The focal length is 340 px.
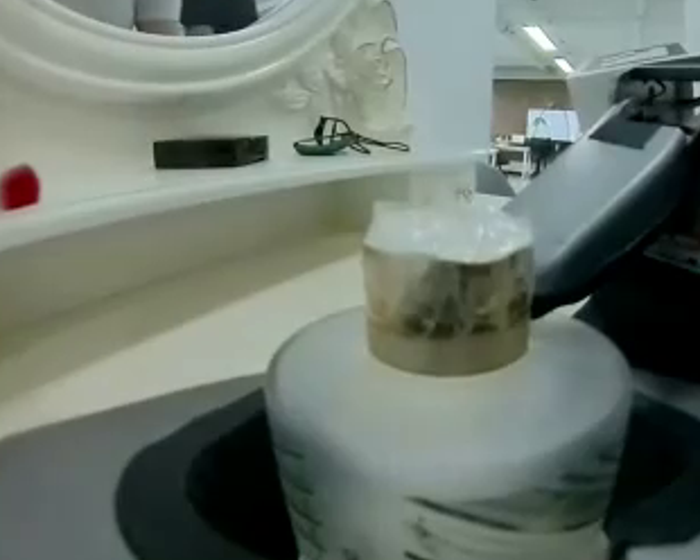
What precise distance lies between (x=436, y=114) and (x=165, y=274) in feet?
1.521

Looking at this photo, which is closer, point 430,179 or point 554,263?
point 554,263

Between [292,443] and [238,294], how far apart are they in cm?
18.8

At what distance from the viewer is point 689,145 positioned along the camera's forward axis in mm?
62

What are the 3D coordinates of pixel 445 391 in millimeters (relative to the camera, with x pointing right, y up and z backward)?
(21, -26, -76)

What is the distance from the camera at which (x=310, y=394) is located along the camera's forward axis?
86mm

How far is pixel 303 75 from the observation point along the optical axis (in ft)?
1.008

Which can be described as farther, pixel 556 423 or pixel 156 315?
pixel 156 315

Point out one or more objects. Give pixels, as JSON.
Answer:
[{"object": "small white labelled bottle", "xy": [448, 525]}]

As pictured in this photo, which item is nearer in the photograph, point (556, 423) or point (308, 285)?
point (556, 423)

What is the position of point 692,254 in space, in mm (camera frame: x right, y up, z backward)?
(146, 2, -102)

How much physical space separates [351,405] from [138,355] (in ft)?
0.544

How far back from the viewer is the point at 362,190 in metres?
0.356

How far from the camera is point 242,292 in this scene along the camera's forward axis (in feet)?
0.854

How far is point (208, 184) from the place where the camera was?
0.575ft

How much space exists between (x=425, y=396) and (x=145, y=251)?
0.827 ft

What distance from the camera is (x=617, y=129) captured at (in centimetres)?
7.5

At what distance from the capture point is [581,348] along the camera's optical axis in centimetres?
8.3
